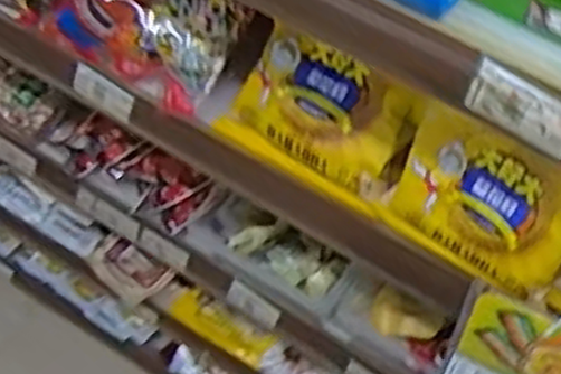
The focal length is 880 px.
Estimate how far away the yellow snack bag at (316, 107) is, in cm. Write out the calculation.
Edge pixels: (247, 75), (405, 161)
Actual span ~ 13.6 cm
Span in the image = sqrt((405 - 247)**2 + (161 - 75)**2) = 180 px
Distance from the camera = focal length * actual span / span in the image = 880 * 13.6 / 180 = 66.5 cm
